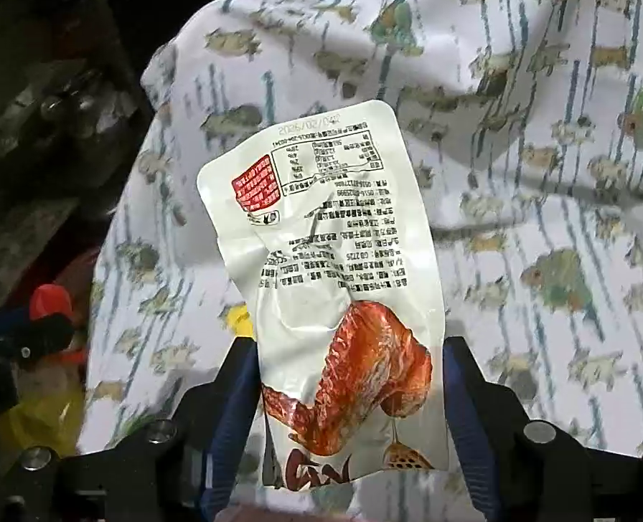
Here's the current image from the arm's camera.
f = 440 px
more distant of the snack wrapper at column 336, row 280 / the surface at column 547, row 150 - The surface at column 547, row 150
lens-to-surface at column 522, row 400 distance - 12.2 inches
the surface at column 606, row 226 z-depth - 15.3 inches
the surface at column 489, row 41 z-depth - 11.8 inches
